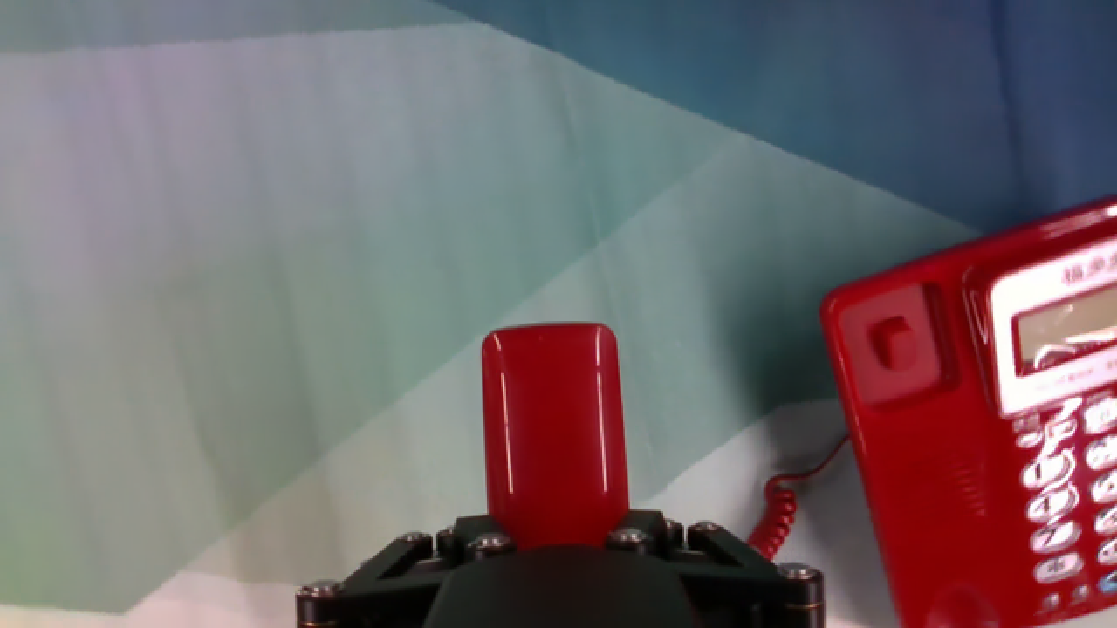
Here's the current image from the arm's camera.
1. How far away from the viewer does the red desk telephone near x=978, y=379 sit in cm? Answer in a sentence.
That's 35.5 cm.
